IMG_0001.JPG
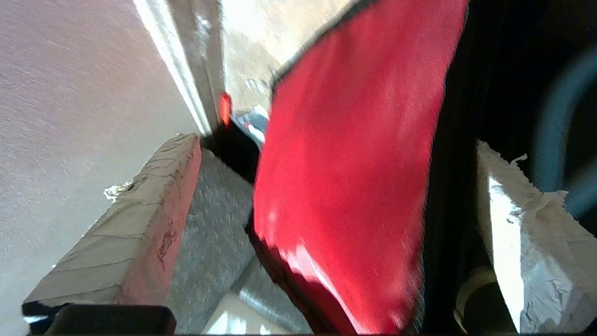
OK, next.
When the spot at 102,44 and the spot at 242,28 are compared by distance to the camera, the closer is the spot at 102,44.
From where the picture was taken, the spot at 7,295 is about 0.420 metres away.
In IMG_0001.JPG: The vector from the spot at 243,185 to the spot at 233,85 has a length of 0.268 metres.
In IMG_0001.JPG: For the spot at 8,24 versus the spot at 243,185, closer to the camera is the spot at 8,24.
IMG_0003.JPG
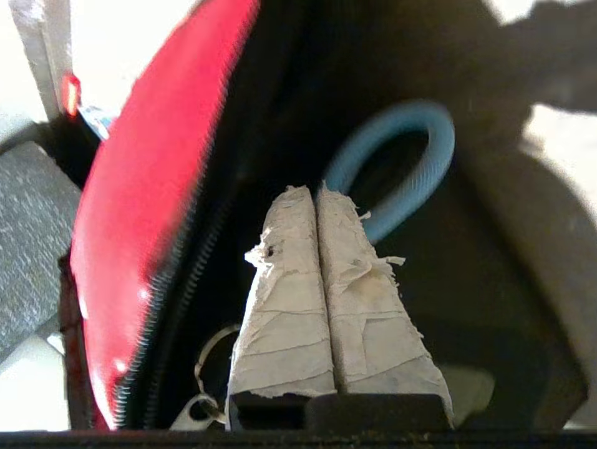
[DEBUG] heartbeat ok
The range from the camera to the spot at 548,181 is 0.157 metres.
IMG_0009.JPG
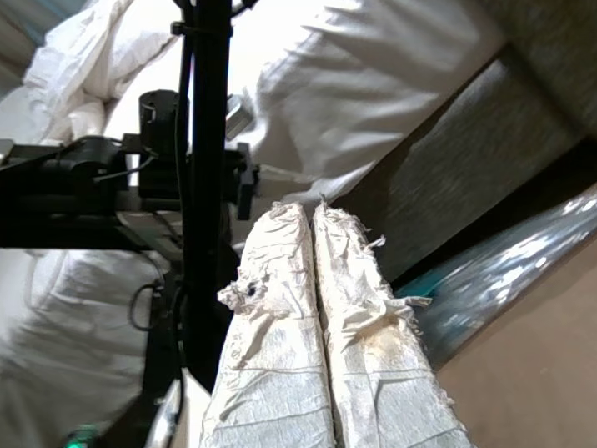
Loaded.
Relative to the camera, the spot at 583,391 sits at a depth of 0.760 metres.
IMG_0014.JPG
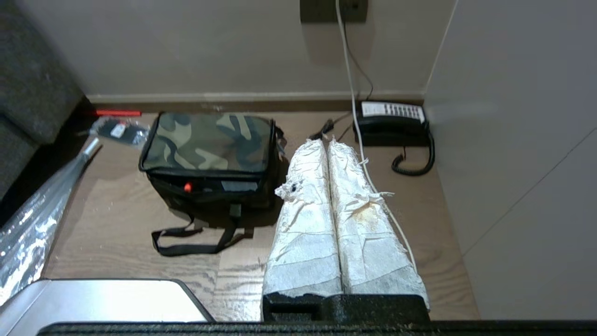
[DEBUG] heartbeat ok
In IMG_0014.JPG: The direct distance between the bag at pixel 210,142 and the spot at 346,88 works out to 0.483 metres.
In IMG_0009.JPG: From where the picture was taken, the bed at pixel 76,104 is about 1.407 metres away.
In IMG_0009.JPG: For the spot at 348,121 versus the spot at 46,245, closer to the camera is the spot at 46,245.
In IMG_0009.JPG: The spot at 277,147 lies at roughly 0.812 metres from the camera.
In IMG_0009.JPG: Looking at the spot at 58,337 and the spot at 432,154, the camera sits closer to the spot at 432,154.
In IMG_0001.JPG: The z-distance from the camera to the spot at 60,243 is 0.457 metres.
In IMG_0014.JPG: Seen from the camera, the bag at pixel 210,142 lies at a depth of 0.750 metres.
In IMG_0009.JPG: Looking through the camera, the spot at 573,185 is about 0.962 metres away.
